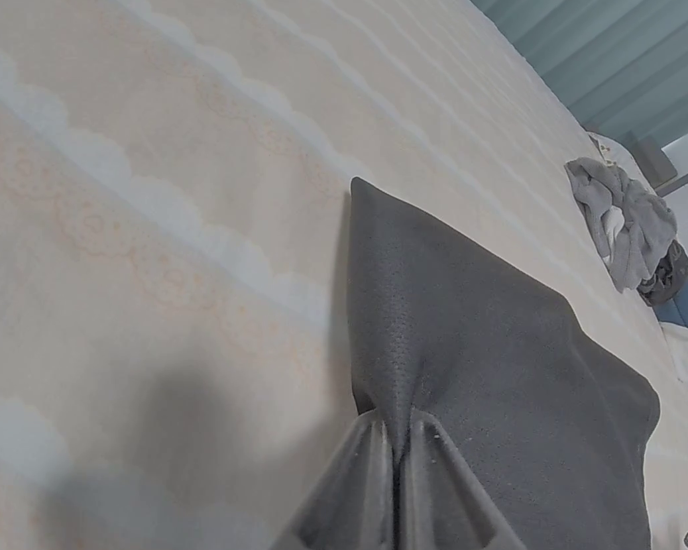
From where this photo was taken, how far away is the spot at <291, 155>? 145 millimeters
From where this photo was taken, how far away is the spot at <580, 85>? 1175 millimeters
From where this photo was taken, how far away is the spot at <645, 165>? 1195 millimeters
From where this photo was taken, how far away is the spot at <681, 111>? 1041 millimeters
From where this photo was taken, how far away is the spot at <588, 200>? 409 millimeters
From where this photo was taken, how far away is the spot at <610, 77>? 1088 millimeters
